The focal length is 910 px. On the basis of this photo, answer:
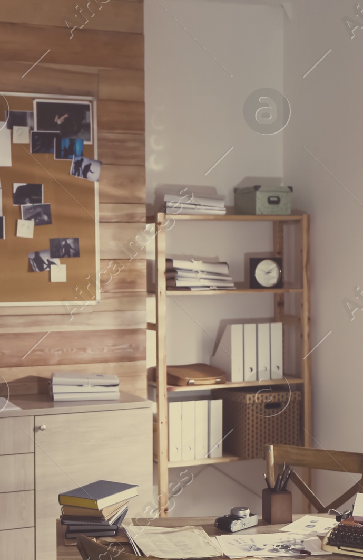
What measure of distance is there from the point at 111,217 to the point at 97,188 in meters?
0.16

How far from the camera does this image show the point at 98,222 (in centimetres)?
436

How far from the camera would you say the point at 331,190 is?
462 centimetres

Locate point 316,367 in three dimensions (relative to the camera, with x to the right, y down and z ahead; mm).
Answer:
(689, 444, 4761)

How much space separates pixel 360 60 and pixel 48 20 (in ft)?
4.90

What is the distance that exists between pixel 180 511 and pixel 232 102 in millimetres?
2159

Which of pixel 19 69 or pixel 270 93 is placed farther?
pixel 270 93

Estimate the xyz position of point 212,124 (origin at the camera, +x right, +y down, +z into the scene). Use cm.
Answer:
(16, -83, 484)

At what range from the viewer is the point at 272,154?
5025 millimetres

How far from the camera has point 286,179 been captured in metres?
5.03

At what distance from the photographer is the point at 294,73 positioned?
494 cm

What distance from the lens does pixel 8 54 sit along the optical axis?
416 centimetres

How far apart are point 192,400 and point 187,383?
23cm

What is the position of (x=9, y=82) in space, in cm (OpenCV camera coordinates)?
(-80, -91, 416)

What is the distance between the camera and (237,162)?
16.2ft

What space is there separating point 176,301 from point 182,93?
1081 millimetres

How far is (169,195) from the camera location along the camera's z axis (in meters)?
4.58

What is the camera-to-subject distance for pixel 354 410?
448 centimetres

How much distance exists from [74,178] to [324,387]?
1651 millimetres
